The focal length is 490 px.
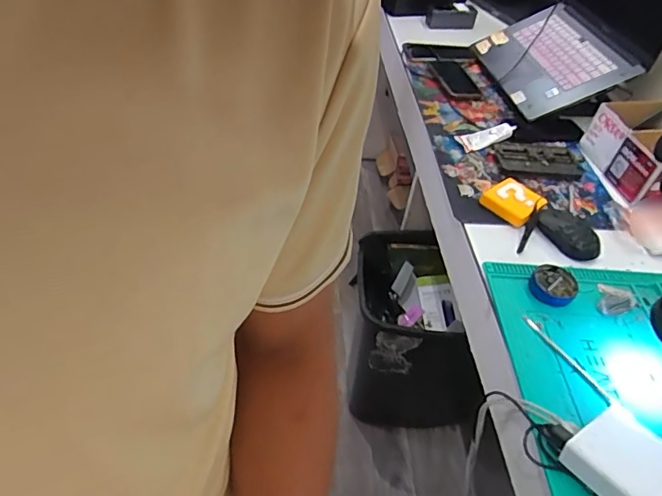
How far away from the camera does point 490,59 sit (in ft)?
3.596

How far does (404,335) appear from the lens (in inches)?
39.98

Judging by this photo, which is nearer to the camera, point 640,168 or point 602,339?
point 602,339

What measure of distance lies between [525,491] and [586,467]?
0.136 meters

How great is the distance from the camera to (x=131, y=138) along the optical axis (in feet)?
0.491

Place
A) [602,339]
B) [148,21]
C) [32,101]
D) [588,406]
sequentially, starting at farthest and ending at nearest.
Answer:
[602,339] > [588,406] > [148,21] > [32,101]

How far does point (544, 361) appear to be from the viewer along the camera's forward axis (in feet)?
2.055

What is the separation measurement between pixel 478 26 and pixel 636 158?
63.6 centimetres

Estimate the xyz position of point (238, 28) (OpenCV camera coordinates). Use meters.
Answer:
(-0.033, -0.079, 0.172)

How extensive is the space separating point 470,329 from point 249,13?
0.668 m

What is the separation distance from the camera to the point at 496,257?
0.747 meters

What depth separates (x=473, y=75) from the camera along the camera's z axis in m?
1.098

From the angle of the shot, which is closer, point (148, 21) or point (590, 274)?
point (148, 21)

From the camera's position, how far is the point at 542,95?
3.159ft

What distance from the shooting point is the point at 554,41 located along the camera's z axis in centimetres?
103.5

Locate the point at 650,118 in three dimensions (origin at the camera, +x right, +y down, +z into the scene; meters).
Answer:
(0.583, -0.237, 0.928)

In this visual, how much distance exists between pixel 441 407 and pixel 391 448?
18.8cm

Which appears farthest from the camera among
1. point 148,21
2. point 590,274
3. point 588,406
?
point 590,274

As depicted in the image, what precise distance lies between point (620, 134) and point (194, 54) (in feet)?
2.825

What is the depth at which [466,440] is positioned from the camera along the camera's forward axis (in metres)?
1.325

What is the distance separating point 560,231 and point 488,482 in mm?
739

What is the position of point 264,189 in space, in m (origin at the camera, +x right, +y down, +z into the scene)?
(-0.026, -0.023, 0.191)

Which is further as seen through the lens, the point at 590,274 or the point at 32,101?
the point at 590,274
